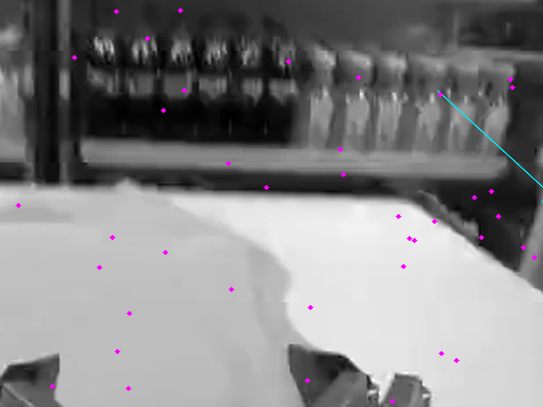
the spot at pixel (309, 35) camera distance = 118 centimetres
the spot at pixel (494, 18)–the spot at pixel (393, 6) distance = 21 centimetres
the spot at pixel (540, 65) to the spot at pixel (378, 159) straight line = 39 centimetres
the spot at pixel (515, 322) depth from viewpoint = 39 centimetres
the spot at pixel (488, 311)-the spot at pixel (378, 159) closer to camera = the spot at pixel (488, 311)
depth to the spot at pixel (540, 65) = 124 centimetres
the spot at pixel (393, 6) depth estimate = 121 centimetres
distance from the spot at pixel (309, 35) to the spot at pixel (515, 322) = 89 centimetres
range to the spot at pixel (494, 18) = 126 centimetres
